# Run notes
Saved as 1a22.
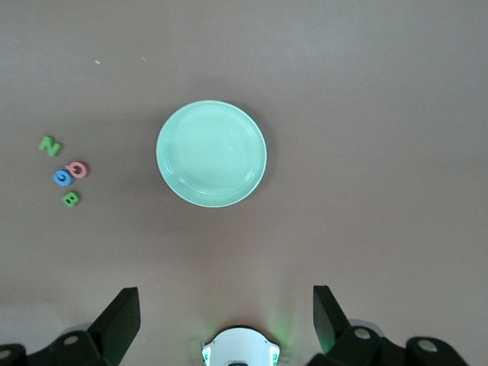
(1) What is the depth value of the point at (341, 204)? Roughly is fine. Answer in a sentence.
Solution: The depth of the point at (341, 204) is 23 inches.
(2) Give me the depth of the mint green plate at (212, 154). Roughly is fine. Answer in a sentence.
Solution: The z-distance from the camera to the mint green plate at (212, 154) is 22 inches.
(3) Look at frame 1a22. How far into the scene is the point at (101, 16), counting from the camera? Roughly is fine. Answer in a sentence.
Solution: Measured from the camera, the point at (101, 16) is 19 inches away.
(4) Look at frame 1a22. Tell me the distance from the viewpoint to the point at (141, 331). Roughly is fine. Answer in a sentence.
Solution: Measured from the camera, the point at (141, 331) is 28 inches away.
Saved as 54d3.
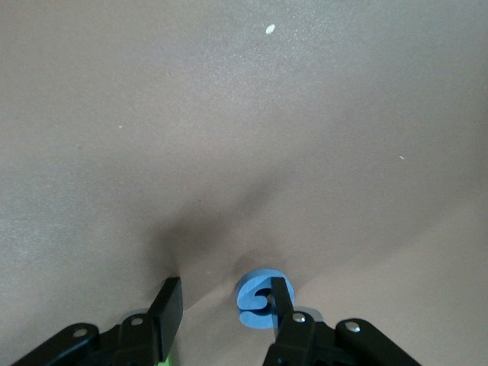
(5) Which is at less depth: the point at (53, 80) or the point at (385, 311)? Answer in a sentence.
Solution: Of the point at (385, 311) and the point at (53, 80), the one nearer the lens is the point at (53, 80).
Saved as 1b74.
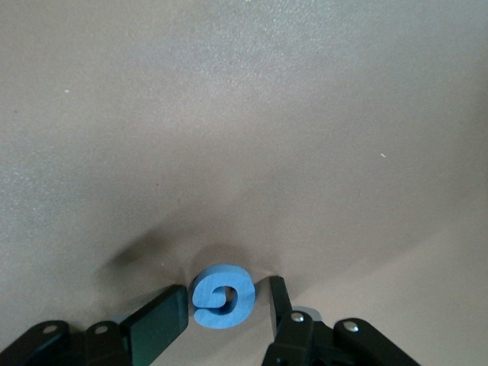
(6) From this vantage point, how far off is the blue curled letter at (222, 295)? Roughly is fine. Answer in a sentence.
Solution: The blue curled letter at (222, 295) appears at a camera distance of 6 inches.
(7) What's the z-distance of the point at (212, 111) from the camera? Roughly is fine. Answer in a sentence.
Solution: Measured from the camera, the point at (212, 111) is 5 inches away.
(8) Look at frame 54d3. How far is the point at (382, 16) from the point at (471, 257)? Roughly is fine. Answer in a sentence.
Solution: Measured in 3D, the distance from the point at (382, 16) to the point at (471, 257) is 6 inches.
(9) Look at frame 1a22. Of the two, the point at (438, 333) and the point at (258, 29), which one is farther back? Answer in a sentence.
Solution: Looking at the point at (438, 333) and the point at (258, 29), the one further back is the point at (438, 333).
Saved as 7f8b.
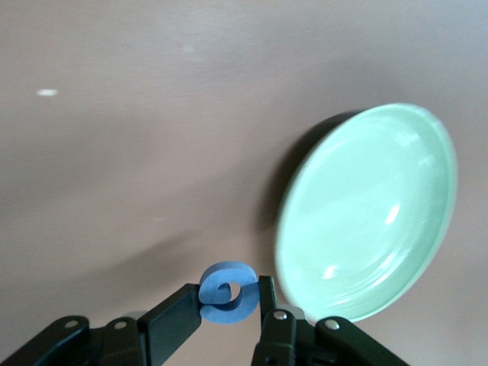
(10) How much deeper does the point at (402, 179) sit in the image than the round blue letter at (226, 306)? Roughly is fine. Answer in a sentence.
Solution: With the round blue letter at (226, 306) set to zero depth, the point at (402, 179) sits at 5 inches.
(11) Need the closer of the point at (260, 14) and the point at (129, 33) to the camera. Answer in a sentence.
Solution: Between the point at (260, 14) and the point at (129, 33), the one closer to the camera is the point at (129, 33).
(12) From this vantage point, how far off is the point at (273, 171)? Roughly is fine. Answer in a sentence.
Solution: Relative to the camera, the point at (273, 171) sits at a depth of 9 inches.
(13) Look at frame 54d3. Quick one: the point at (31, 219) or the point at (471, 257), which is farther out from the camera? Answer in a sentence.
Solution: Of the point at (471, 257) and the point at (31, 219), the more distant from the viewpoint is the point at (471, 257).
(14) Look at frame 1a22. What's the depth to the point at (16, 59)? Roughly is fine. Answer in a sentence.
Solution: The camera sees the point at (16, 59) at a depth of 20 inches.
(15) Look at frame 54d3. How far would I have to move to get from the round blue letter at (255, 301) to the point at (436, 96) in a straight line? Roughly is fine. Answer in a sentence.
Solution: In the real scene, the round blue letter at (255, 301) and the point at (436, 96) are separated by 6 inches, point to point.
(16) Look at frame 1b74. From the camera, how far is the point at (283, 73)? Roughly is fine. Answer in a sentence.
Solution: The distance between the lens and the point at (283, 73) is 5 inches.
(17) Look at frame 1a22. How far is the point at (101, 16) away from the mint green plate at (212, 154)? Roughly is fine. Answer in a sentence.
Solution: Measured in 3D, the distance from the point at (101, 16) to the mint green plate at (212, 154) is 11 inches.
